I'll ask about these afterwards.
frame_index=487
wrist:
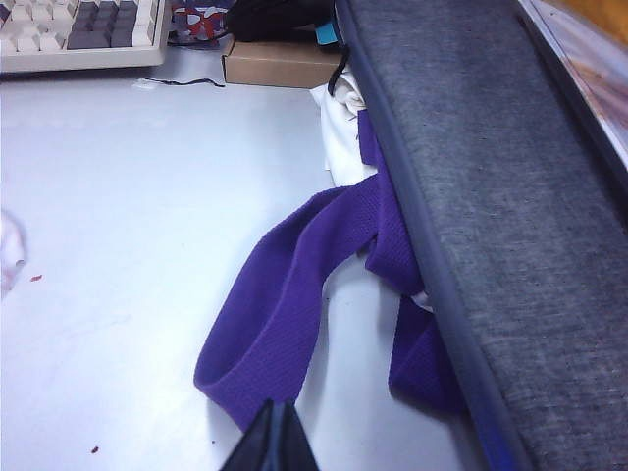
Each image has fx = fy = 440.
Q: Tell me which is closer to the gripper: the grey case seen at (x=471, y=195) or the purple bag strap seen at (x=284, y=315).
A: the purple bag strap
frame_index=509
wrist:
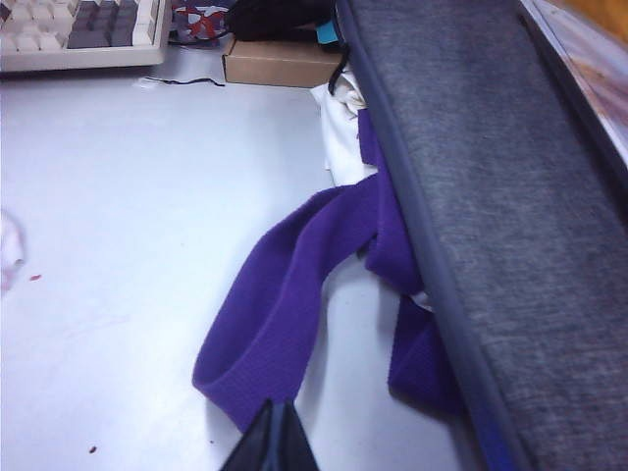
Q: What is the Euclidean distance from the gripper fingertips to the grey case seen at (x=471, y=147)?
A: 181 millimetres
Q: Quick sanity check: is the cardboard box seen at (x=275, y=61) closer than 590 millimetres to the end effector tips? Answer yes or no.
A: yes
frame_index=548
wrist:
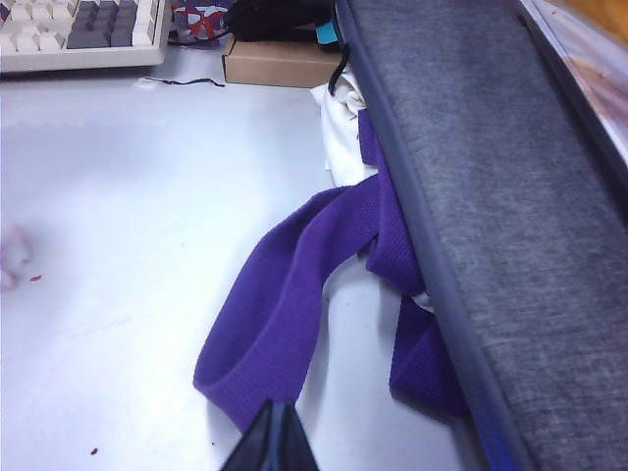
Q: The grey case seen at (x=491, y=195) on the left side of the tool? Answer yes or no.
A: no
